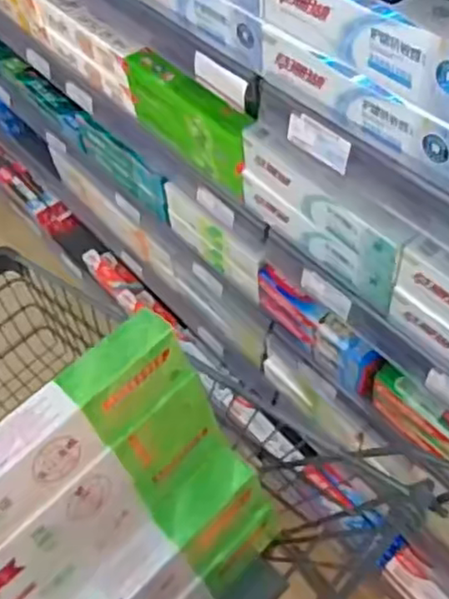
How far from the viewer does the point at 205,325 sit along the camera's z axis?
1.283m

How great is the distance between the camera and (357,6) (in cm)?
47.8

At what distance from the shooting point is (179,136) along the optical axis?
0.847m

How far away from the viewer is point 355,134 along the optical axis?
0.561 metres

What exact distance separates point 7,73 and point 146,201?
1.652 ft

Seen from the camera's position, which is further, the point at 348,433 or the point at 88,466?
the point at 348,433

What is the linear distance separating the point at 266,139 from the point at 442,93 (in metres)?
0.259

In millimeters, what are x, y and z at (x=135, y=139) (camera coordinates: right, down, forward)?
(-136, -244, 999)

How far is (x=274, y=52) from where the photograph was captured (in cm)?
58.2

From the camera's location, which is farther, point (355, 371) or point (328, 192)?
point (355, 371)

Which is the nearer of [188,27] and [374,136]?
[374,136]

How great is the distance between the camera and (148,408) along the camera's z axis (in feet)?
1.947

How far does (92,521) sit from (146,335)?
0.173 meters

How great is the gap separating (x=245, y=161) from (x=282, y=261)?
0.471 ft

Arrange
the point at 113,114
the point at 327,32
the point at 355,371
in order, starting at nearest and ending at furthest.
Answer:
1. the point at 327,32
2. the point at 355,371
3. the point at 113,114

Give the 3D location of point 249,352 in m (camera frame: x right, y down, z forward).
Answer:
(0.047, 0.096, 1.213)

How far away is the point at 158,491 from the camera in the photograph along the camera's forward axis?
0.647m

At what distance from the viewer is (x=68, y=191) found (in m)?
1.532

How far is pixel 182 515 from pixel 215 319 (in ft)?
1.995

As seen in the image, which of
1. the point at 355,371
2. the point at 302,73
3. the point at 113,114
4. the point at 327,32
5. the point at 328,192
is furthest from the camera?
the point at 113,114

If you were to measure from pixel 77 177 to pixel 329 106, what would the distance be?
0.949m

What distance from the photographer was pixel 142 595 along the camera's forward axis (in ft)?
2.070

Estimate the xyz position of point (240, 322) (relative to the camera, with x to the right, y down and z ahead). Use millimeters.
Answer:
(29, 40, 1168)
